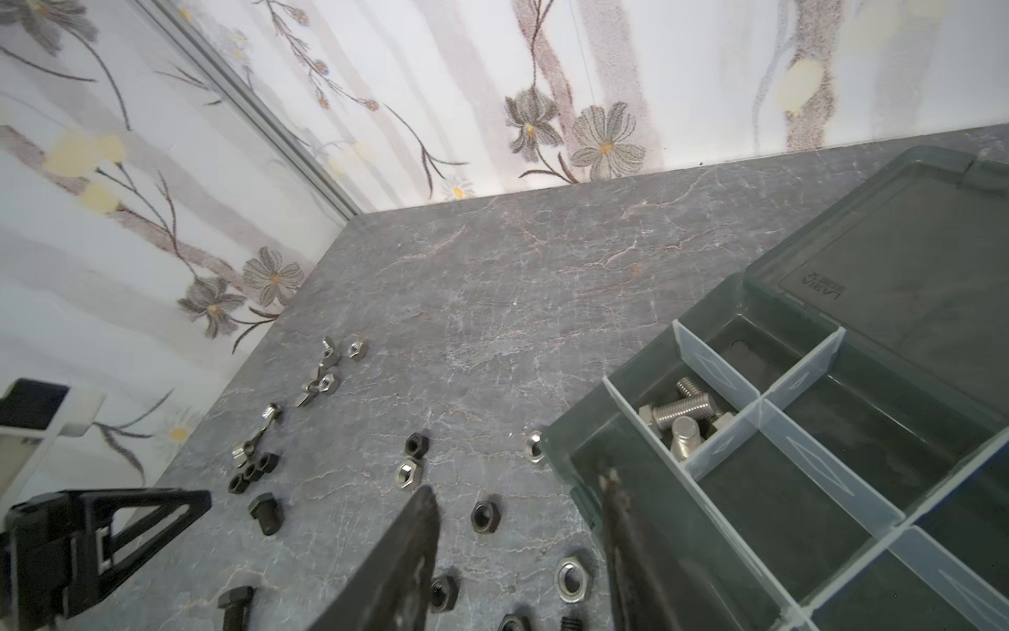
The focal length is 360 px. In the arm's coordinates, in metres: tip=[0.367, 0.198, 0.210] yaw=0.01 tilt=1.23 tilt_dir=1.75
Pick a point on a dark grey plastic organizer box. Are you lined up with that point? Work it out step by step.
Dark grey plastic organizer box: pixel (832, 516)
Spot straight below the gripper: (649, 581)
Offset right in the picture ~ 0.110 m
Offset up in the picture ~ 0.023 m
Picture right, in the arm's axes = (cos(yaw), sin(yaw)) = (cos(0.01), sin(0.01)) = (1.000, 0.010)
Picture up, in the arm's axes = (-sin(yaw), cos(yaw)) = (-0.010, 1.000)
Move = offset right * picture right + offset up * picture up = 0.110 * (1.000, 0.010) + 0.023 * (-0.010, 1.000) = (0.110, 0.024) m
New position = tip + move = (0.367, 0.198) + (0.110, 0.024) = (0.477, 0.222) m
Distance to move = sqrt(0.110**2 + 0.024**2) = 0.113 m
Lined up (within 0.02 m)? 0.113 >= 0.02, so no
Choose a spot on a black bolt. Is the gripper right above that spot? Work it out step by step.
Black bolt: pixel (264, 509)
Spot straight below the gripper: (649, 581)
Offset right in the picture ~ -0.392 m
Offset up in the picture ~ 0.077 m
Picture right, in the arm's axes = (cos(yaw), sin(yaw)) = (cos(0.01), sin(0.01)) = (1.000, 0.010)
Picture up, in the arm's axes = (-sin(yaw), cos(yaw)) = (-0.010, 1.000)
Move = offset right * picture right + offset up * picture up = -0.392 * (1.000, 0.010) + 0.077 * (-0.010, 1.000) = (-0.393, 0.073) m
New position = tip + move = (0.367, 0.198) + (-0.393, 0.073) = (-0.026, 0.271) m
Distance to move = sqrt((-0.393)**2 + 0.073**2) = 0.400 m
Lined up (within 0.02 m)? 0.400 >= 0.02, so no
